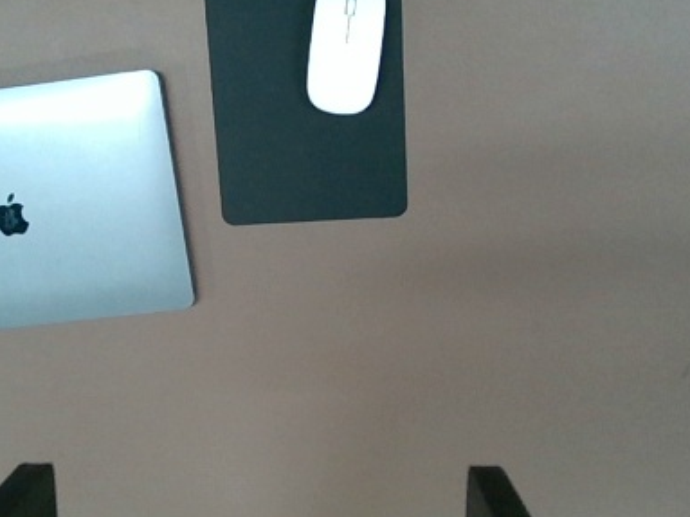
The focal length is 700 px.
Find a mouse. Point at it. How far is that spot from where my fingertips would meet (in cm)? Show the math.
Where the fingertips would meet: at (260, 502), depth ~ 16.4 cm
Mouse: at (348, 18), depth ~ 56.0 cm
Ahead = object depth - fingertip depth = 56.0 - 16.4 = 39.6 cm
Right of the fingertips ~ 4.5 cm
Down from the fingertips ~ -23.8 cm
Total distance = sqrt(ahead**2 + right**2 + down**2) = sqrt(39.6**2 + 4.5**2 + (-23.8)**2) = 46.4 cm
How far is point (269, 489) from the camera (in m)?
0.680
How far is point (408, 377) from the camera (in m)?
0.653
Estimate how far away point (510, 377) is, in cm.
65.2
